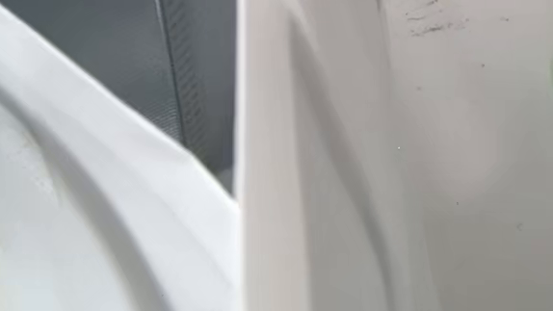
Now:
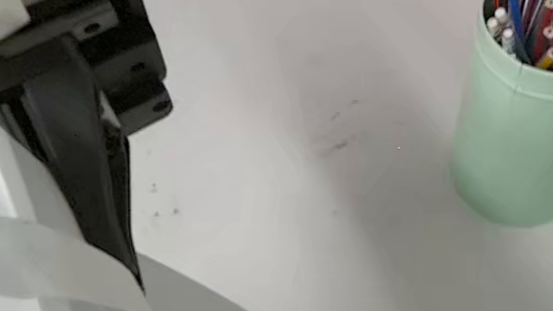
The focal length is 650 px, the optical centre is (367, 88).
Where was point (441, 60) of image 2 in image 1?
out of view
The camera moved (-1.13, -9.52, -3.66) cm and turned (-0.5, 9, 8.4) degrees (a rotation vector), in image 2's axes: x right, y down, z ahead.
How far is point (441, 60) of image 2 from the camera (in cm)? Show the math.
Same point in image 1: out of view, so can't triangulate
Depth by eye: about 62.1 cm
